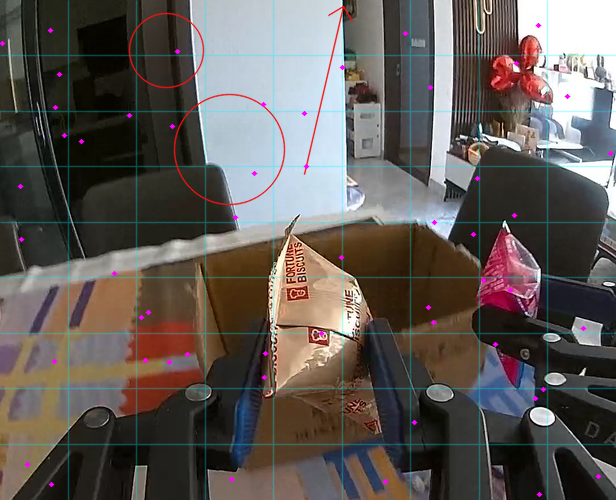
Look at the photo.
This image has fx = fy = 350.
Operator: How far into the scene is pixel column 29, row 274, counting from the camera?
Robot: 1.9 ft
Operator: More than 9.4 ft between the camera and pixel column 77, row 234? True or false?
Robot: false
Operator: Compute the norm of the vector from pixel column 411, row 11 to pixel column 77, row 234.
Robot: 10.9 ft
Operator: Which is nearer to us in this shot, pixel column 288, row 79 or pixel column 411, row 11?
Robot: pixel column 288, row 79
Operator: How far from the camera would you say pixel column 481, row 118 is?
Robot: 7.7 ft
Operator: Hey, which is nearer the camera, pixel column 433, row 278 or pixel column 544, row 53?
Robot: pixel column 433, row 278
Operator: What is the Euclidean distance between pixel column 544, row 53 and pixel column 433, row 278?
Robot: 10.1 ft
